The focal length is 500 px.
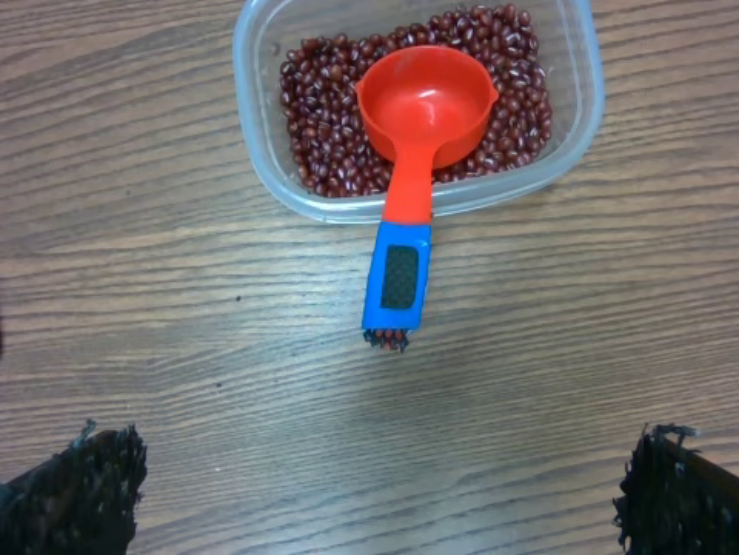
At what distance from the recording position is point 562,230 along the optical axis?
286mm

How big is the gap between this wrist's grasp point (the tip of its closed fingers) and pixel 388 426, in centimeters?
20.3

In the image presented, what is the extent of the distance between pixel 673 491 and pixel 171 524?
0.295m

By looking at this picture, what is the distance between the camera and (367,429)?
291mm

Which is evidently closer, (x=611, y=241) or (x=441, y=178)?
(x=441, y=178)

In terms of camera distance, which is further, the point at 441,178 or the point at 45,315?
the point at 45,315

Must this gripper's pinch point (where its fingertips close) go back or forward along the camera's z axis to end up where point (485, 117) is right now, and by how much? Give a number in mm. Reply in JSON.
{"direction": "forward", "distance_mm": 137}

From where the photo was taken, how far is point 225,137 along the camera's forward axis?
0.974ft

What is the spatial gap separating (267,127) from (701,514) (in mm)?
211

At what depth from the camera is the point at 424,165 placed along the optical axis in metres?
0.217

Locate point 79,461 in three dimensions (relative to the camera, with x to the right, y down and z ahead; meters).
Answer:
(-0.044, 0.028, 0.078)

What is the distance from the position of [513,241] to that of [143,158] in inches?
8.77

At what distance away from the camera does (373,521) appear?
0.955 feet

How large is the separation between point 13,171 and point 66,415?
148mm

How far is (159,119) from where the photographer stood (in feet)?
0.981

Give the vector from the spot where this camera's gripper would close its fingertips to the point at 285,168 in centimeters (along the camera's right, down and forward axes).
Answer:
(-4.4, -8.6, 14.6)

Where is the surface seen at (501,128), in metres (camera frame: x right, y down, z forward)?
(0.068, -0.076, 0.252)

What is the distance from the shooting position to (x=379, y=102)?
25.5 cm

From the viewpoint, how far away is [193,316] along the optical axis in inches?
11.70

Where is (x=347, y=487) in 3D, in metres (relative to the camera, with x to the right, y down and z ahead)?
(-0.013, 0.122, 0.292)

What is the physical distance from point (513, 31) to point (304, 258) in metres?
0.166

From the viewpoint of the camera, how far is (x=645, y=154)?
284 millimetres

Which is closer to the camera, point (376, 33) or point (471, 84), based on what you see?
point (471, 84)

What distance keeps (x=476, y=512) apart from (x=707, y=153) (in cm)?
24.9

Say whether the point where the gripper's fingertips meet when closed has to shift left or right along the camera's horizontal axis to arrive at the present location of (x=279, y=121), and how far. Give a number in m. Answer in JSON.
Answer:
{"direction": "left", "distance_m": 0.048}
